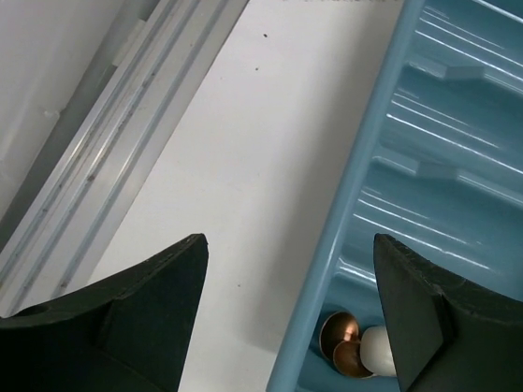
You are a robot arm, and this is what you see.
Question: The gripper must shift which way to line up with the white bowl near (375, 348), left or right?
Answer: right

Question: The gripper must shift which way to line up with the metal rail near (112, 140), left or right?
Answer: left

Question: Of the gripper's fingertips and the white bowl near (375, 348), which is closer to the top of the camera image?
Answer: The gripper's fingertips.

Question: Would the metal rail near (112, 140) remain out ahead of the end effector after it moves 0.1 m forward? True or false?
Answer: True.

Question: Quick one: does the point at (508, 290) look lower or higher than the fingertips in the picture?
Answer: Lower.

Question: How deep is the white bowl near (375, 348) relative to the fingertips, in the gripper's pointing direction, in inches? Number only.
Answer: 1.1

